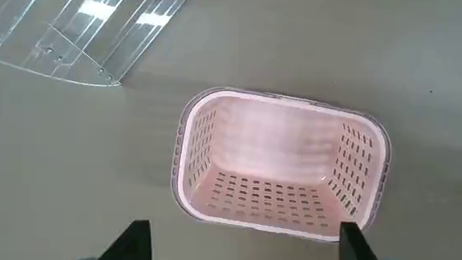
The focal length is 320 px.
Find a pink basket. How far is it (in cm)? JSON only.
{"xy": [267, 162], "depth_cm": 62.7}
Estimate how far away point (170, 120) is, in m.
0.615
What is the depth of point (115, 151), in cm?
62.3
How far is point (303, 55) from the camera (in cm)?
59.8
